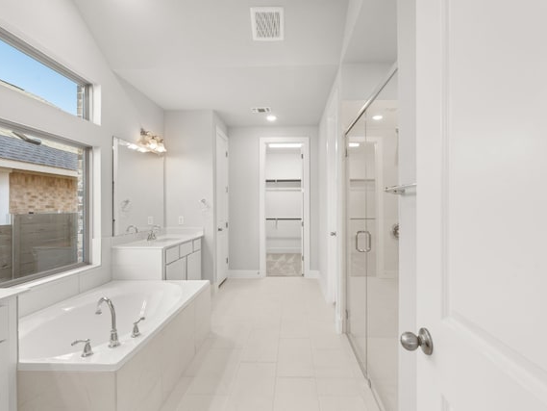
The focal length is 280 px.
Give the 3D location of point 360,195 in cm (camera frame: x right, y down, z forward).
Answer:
(64, -7, 200)

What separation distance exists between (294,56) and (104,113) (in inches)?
76.2

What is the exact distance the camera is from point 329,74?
9.64 ft

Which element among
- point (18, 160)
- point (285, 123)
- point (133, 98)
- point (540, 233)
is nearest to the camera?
point (540, 233)

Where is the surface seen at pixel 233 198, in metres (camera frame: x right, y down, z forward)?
(-0.68, -0.12, 4.82)

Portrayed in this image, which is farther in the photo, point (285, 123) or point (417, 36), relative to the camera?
point (285, 123)

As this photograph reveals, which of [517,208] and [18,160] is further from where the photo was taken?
[18,160]

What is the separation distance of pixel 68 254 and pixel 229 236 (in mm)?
2464

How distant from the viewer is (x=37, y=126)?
2.09 metres

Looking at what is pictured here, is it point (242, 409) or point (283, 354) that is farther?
point (283, 354)

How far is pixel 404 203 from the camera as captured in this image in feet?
3.99

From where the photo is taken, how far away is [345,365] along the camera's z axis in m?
2.15

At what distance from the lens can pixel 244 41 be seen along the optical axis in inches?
105

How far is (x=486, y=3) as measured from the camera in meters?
0.48

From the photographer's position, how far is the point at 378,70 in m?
2.48

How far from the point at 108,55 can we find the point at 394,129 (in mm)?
2808

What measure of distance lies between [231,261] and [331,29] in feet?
11.9

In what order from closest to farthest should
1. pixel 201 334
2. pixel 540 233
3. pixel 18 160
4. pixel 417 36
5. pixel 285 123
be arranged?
pixel 540 233, pixel 417 36, pixel 18 160, pixel 201 334, pixel 285 123

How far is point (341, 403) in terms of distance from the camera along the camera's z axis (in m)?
1.74

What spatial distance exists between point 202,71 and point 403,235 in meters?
2.66

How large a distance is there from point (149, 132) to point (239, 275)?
8.52 feet

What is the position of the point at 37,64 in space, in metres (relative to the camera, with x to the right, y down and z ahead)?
(-1.78, -1.07, 2.20)

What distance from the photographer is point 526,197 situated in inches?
15.8
